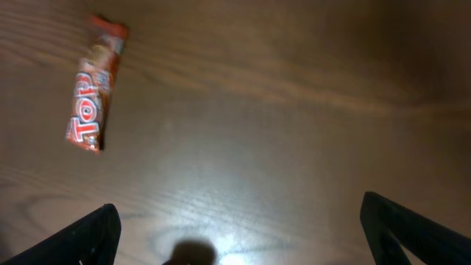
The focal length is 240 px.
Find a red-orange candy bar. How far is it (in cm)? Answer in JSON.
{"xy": [98, 65], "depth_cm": 31.3}
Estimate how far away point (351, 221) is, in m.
0.30
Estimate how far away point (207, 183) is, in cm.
32.1
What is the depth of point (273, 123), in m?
0.31
